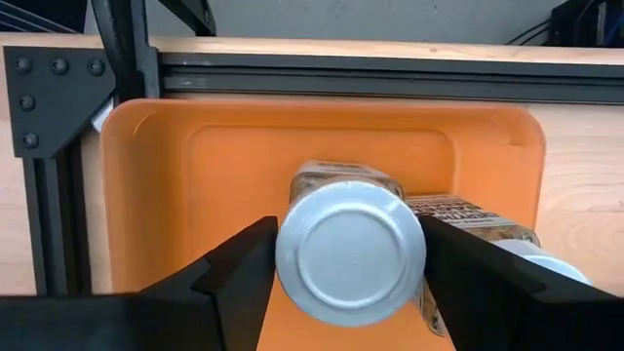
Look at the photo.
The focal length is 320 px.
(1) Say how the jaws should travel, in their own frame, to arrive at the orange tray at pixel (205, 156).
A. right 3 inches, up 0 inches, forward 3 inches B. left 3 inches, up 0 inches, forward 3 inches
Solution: B
